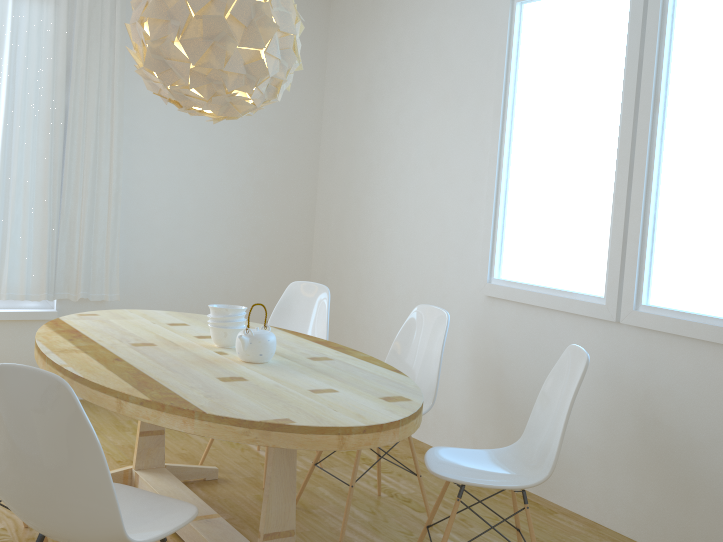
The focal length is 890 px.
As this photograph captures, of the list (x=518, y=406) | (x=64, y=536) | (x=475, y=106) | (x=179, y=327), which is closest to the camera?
(x=64, y=536)

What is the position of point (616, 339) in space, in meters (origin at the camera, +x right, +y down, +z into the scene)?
(1.11, 0.30, 3.84)

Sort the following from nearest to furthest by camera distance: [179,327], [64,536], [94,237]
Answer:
1. [64,536]
2. [179,327]
3. [94,237]

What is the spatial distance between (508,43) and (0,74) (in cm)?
282

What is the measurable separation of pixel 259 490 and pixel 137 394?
157cm

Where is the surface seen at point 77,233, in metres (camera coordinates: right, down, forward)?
(-1.67, -0.22, 5.23)

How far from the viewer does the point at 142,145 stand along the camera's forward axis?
5.47 metres

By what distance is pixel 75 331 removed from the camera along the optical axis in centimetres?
358

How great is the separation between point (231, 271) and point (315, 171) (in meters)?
0.91

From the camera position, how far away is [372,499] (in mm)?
4019

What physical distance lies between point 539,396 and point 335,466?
5.21ft

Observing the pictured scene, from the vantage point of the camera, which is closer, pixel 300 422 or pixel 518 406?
pixel 300 422

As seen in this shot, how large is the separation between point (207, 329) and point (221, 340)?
46 centimetres

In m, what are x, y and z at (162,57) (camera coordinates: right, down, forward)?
(-0.68, -0.73, 3.03)

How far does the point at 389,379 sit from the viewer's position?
3081 millimetres

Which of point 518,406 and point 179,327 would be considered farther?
point 518,406

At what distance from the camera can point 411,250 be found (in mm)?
5162

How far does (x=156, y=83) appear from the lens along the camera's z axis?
124 inches

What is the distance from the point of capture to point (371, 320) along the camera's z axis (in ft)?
18.1

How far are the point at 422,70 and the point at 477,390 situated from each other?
6.12 feet

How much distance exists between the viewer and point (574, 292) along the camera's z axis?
401 cm

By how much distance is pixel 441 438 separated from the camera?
488 cm

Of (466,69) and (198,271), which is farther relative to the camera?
(198,271)
